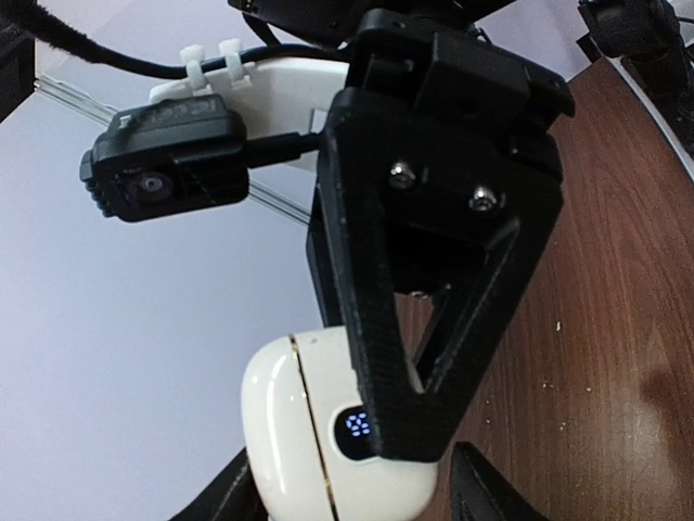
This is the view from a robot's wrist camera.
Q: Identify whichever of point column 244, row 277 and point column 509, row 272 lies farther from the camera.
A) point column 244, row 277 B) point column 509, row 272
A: A
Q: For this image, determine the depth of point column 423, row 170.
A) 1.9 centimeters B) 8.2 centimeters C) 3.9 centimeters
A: B
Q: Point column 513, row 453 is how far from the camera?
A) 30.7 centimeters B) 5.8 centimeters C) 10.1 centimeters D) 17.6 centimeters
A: A
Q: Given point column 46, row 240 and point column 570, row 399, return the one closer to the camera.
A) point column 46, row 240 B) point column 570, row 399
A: B
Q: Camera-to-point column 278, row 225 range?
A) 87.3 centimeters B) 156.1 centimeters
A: A
